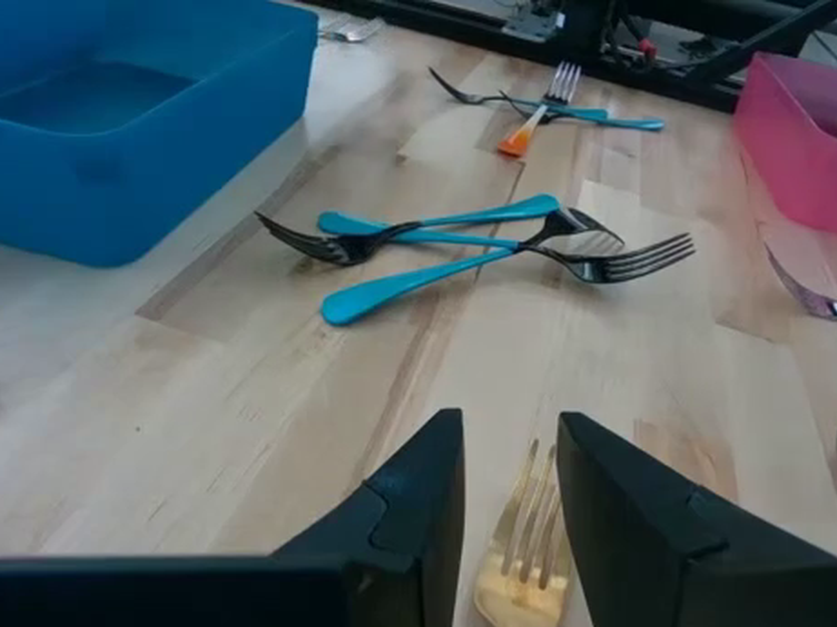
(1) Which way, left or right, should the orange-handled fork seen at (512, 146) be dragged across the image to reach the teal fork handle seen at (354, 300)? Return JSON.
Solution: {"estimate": "left"}
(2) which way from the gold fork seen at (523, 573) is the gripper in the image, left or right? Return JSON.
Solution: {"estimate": "left"}
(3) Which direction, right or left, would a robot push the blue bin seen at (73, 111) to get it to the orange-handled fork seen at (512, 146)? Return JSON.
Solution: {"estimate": "right"}
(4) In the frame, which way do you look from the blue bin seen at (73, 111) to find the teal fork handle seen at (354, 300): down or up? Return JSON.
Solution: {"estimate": "down"}
